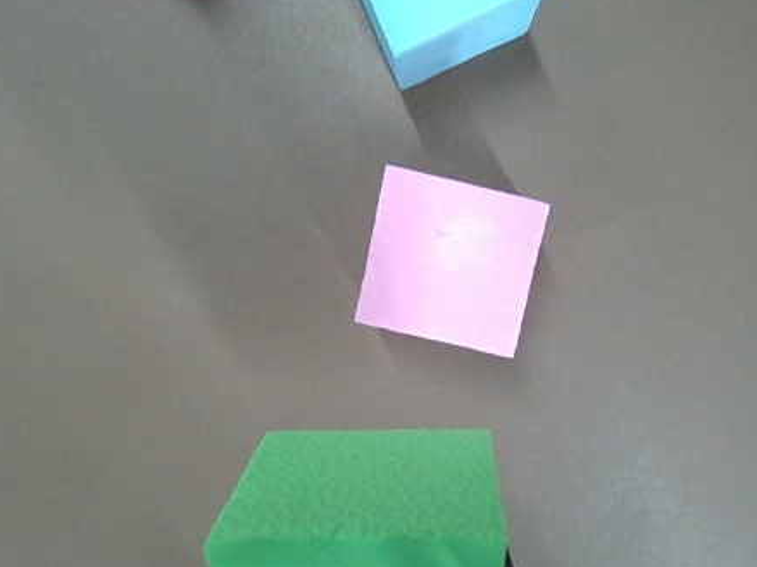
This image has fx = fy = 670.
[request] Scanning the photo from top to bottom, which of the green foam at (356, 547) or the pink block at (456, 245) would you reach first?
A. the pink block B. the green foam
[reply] A
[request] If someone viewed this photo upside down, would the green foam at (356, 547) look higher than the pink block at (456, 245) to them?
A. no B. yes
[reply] B
